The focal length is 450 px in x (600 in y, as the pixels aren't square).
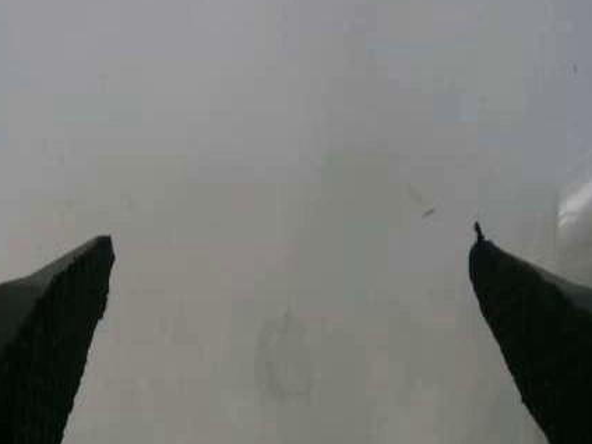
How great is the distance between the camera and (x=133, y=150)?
470mm

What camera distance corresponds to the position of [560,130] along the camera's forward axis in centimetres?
45.6

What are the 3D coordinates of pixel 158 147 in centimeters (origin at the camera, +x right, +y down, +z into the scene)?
(-14.5, -5.9, 46.9)

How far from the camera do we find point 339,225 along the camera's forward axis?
485 mm

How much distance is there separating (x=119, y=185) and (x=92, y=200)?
0.035 m

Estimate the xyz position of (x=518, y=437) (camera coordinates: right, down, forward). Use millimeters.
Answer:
(255, 187, 539)

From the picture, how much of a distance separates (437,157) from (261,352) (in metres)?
0.249

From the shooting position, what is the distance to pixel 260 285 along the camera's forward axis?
0.505 meters

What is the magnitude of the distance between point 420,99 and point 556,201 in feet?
0.506

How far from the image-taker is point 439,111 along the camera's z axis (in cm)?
45.5

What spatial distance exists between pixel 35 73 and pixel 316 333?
367mm

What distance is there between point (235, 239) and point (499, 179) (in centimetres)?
27.0

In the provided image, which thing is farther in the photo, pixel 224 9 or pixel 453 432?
pixel 453 432

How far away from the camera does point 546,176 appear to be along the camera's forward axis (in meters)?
0.467

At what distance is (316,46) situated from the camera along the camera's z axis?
1.451 feet

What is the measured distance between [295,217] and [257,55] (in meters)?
0.129

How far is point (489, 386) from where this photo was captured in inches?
20.67

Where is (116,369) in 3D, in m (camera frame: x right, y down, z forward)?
(-0.223, 0.137, 0.538)

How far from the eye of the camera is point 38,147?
0.471 metres

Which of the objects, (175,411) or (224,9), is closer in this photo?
(224,9)
